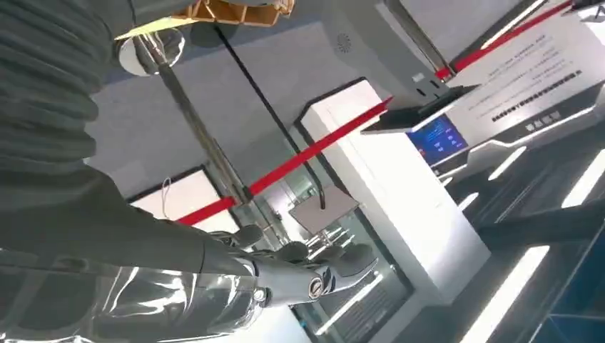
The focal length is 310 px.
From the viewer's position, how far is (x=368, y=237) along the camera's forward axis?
159.68 inches

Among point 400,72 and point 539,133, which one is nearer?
point 400,72

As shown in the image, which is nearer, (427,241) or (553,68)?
(427,241)

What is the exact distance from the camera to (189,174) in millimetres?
3165

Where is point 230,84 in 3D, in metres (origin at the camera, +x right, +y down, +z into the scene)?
(-0.519, -0.640, 2.206)

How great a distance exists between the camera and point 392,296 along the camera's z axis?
3.870m

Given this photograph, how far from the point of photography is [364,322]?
12.112 ft

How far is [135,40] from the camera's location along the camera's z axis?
4.508 feet

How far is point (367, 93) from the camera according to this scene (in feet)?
13.076

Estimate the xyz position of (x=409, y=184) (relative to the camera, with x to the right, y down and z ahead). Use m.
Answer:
(1.287, 0.120, 3.747)

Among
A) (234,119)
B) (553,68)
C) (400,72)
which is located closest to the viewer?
(400,72)

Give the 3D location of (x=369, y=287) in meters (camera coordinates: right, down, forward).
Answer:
(0.824, 1.416, 3.843)

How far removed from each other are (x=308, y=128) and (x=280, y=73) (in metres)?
1.496

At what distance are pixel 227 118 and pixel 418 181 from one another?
7.967 ft

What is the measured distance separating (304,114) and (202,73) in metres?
2.068

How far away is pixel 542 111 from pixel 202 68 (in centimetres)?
559.2

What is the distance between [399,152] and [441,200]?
0.780 metres

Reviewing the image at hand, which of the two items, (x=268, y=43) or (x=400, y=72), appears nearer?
(x=400, y=72)

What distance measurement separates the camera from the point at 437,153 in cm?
647.1

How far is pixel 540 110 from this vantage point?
16.641 ft

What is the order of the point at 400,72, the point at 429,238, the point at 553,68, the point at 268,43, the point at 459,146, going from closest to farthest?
the point at 400,72, the point at 268,43, the point at 429,238, the point at 553,68, the point at 459,146

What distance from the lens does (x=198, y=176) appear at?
3188 millimetres

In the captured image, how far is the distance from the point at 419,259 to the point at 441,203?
78.7 centimetres
